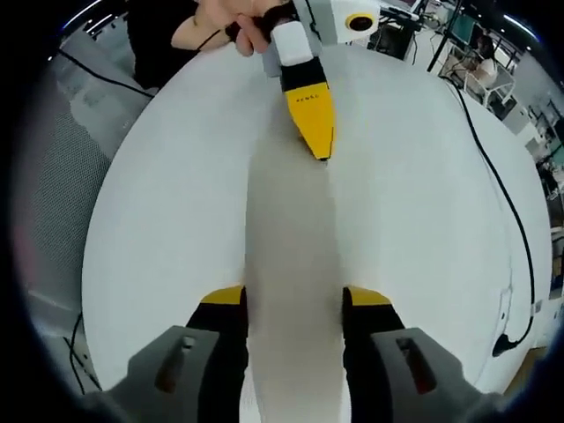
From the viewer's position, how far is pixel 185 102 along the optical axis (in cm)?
19.9

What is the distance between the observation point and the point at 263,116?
0.588ft

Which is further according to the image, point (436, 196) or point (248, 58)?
point (248, 58)

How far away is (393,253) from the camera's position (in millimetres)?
129

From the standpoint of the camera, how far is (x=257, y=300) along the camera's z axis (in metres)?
0.118

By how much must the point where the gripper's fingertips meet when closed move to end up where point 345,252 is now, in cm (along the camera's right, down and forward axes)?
(2.8, -2.1, 0.3)

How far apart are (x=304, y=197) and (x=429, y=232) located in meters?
0.119

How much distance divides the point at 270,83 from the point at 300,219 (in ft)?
0.607

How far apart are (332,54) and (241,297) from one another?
14.46 inches

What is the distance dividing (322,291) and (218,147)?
0.157 metres

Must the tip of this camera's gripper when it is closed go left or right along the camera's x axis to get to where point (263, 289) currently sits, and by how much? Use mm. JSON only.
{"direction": "left", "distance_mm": 31}

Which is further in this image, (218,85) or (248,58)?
(248,58)

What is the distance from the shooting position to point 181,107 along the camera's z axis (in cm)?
19.5

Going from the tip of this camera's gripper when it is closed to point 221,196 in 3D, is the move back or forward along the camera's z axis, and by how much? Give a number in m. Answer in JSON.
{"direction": "forward", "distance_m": 0.020}

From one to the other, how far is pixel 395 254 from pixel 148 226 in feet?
0.722

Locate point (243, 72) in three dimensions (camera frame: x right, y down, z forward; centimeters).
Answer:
(-7.1, -19.8, 21.8)

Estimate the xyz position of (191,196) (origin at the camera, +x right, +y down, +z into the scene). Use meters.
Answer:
(-0.088, -0.009, 0.148)

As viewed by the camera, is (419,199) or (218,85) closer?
(419,199)

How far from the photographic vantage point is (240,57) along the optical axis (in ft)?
0.793

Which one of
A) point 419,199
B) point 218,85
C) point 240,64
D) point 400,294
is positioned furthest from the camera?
point 240,64

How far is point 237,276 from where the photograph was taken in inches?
4.91

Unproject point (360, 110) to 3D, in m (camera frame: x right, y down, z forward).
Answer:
(0.080, -0.110, 0.184)

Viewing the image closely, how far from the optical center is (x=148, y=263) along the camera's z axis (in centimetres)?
12.6

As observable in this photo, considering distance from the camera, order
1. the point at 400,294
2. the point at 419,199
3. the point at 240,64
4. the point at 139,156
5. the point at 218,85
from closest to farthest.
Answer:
1. the point at 400,294
2. the point at 419,199
3. the point at 139,156
4. the point at 218,85
5. the point at 240,64

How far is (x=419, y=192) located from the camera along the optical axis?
0.483ft

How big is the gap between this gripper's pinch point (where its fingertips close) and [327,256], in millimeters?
24

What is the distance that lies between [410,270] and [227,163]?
0.183 metres
